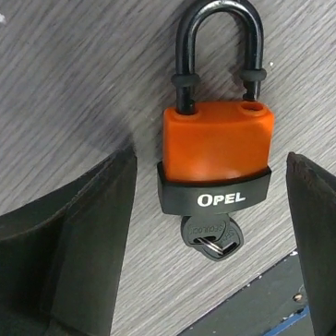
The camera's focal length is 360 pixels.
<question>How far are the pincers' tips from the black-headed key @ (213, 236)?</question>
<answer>approx 4.5 centimetres</answer>
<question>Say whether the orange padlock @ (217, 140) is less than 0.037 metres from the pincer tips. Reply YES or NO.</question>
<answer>YES.</answer>
